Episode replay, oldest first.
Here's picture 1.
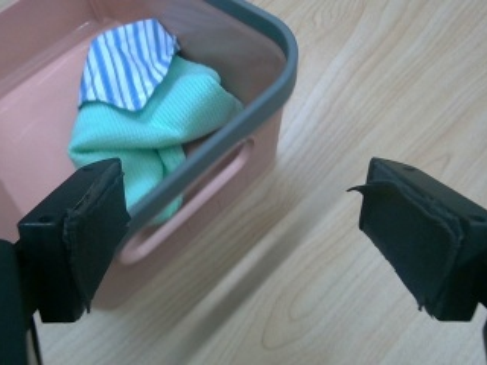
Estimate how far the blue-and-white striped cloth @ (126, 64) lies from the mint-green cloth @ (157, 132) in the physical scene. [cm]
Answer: 5.7
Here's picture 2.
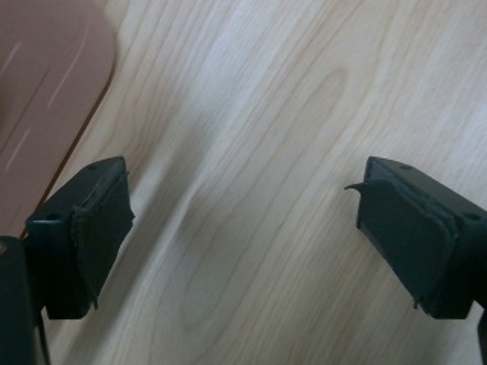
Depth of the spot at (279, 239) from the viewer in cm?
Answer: 11.5
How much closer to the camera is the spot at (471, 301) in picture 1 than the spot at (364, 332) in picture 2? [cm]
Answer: 3.2
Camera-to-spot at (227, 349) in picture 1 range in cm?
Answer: 18.6
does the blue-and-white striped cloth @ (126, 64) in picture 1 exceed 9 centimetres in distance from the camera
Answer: yes
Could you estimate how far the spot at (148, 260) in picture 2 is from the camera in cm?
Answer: 12.0
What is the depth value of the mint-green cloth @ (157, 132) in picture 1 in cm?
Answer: 19.6
